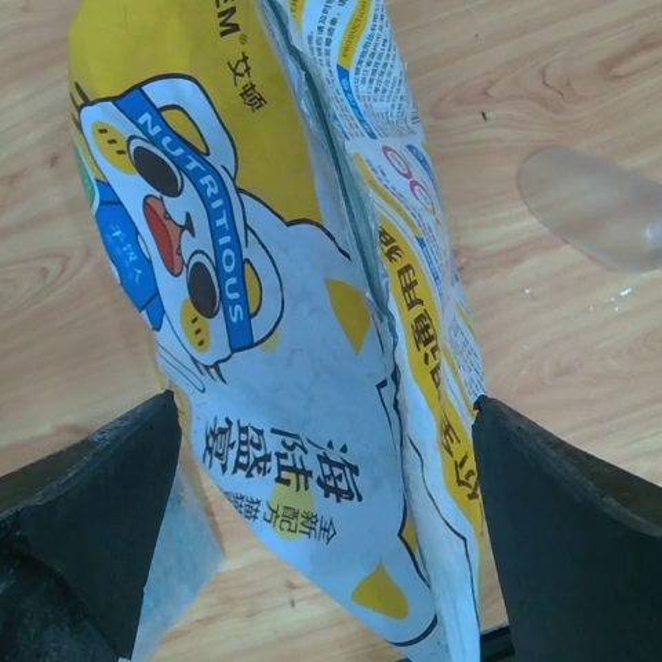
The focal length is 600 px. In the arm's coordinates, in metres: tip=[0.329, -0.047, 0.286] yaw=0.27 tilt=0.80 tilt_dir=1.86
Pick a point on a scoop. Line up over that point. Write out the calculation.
Scoop: pixel (618, 214)
Going straight down, the gripper lands at: (327, 381)
Error right in the image: about 0.194 m
Error up in the image: about 0.079 m
Image right, in the arm's axes = (cos(yaw), sin(yaw)) = (cos(0.27), sin(0.27)) = (0.964, 0.267)
Image up, in the arm's axes = (-sin(yaw), cos(yaw)) = (-0.267, 0.964)
Move = error right * image right + error up * image up = 0.194 * (0.964, 0.267) + 0.079 * (-0.267, 0.964) = (0.166, 0.128) m
Goal = tip + move = (0.329, -0.047) + (0.166, 0.128) = (0.495, 0.081) m
Distance to move = sqrt(0.166^2 + 0.128^2) = 0.210 m
Lined up before moving (within 0.02 m)? 0.210 >= 0.02, so no
